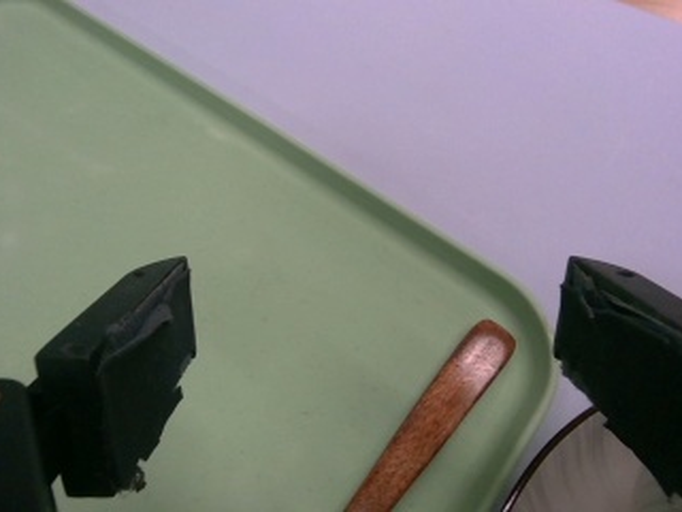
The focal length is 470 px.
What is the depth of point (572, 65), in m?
0.26
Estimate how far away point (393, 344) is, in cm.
17.0
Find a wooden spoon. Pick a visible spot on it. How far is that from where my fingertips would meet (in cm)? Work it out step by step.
Where the fingertips would meet: at (372, 282), depth: about 11.2 cm
Wooden spoon: at (478, 357), depth: about 16.2 cm
Forward = object depth - fingertip depth = 16.2 - 11.2 = 5.0 cm
Right of the fingertips: about 4.1 cm
Down from the fingertips: about 2.9 cm
Distance = sqrt(forward^2 + right^2 + down^2) = sqrt(5.0^2 + 4.1^2 + 2.9^2) = 7.1 cm
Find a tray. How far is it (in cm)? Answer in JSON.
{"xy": [77, 167], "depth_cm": 21.4}
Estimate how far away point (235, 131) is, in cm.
22.4
